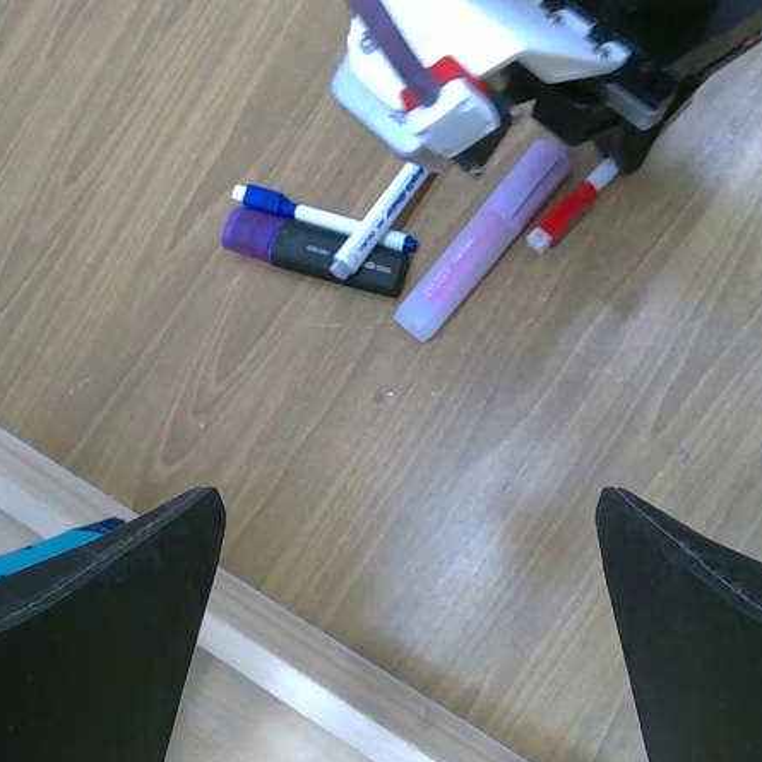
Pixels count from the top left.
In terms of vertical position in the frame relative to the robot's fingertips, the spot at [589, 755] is further down.
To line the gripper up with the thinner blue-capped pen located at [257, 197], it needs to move 9.2 cm left.
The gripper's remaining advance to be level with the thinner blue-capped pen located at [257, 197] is 25.1 cm.
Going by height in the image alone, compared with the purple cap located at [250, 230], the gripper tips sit lower.
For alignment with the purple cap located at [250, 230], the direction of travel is left.
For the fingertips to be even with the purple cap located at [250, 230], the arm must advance 23.4 cm.
